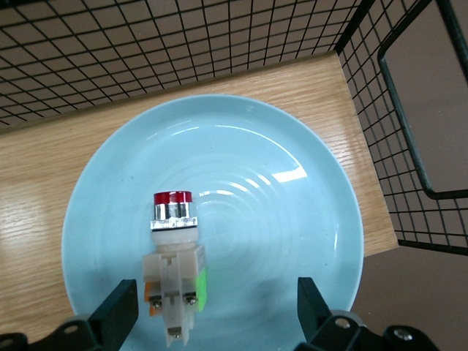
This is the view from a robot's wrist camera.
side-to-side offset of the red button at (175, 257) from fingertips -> Left 23 mm
